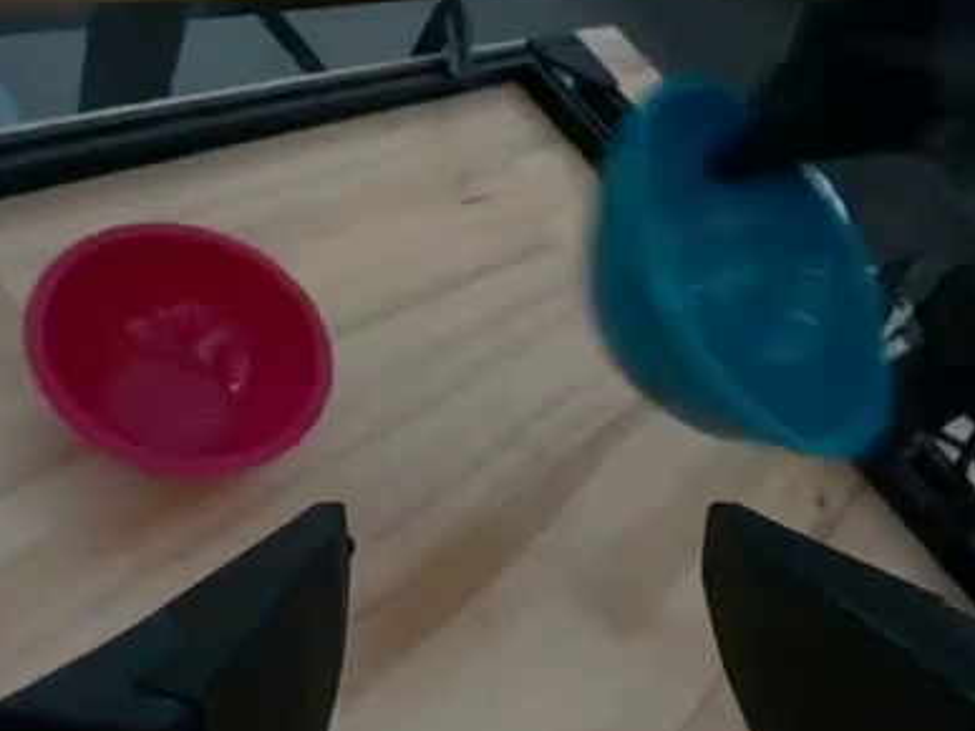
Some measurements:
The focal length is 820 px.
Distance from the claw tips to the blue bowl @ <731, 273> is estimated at 11 in.
